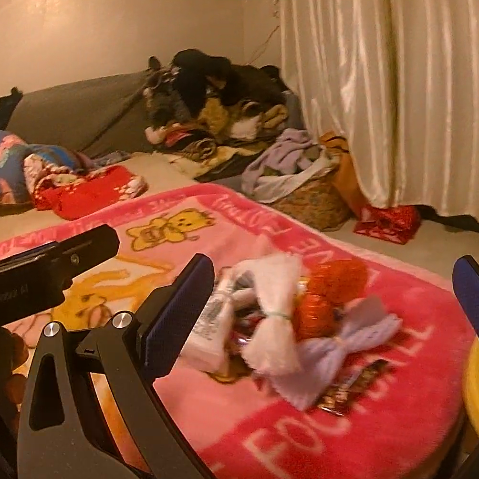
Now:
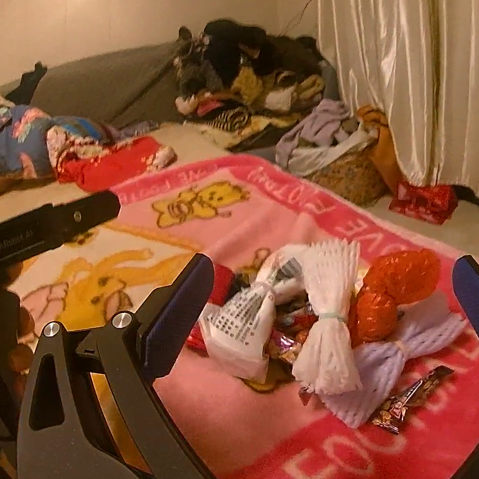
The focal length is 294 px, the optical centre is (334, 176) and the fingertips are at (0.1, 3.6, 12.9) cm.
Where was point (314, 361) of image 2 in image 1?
[260, 349]
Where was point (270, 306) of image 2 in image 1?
[229, 310]
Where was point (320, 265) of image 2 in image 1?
[268, 274]
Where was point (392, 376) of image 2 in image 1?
[333, 366]
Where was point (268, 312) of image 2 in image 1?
[227, 315]
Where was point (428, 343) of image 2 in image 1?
[364, 339]
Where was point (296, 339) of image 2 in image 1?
[252, 339]
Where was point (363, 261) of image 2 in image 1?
[307, 270]
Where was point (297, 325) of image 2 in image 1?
[253, 327]
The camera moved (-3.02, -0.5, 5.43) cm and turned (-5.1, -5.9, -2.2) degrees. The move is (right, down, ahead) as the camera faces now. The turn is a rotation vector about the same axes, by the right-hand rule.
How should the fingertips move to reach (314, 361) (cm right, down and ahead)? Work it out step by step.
Match in image 1: (260, 349)
Lens distortion: large, but it mostly cancels out here
Without the rotation = (260, 349) rotated by (5.1, 5.9, 2.2) degrees = (288, 310)
Disparity in y = 310 − 361 = -51 px
Pixels from centre = 310 − 176 = 134 px
Depth = (focal length × move down − pixels from centre × move ahead) / disparity = (294 × (-0.5) − 134 × 5.43) / (-51) = (-147 − 727.62) / (-51) = -874.62 / (-51) = 17.1 cm
Right of the camera ≈ -1.4 cm
Down from the camera ≈ 12.6 cm
From the fingertips = (right, down, depth) − fingertips = (-1.4, 12.6, 17.1) − (0.1, 3.6, 12.9) = (-1.5, 9.0, 4.2) cm
If I closed now, would that point be between the fingertips? no
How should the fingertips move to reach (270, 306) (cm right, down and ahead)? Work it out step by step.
Match in image 1: (229, 310)
Lens distortion: too large to triangulate
Estimated depth ≈ 24.4 cm
Right of the camera ≈ -5.9 cm
Down from the camera ≈ 11.8 cm
From the fingertips = (right, down, depth) − fingertips = (-5.9, 11.8, 24.4) − (0.1, 3.6, 12.9) = (-6.0, 8.2, 11.5) cm
If I closed now, would that point be between the fingertips? no
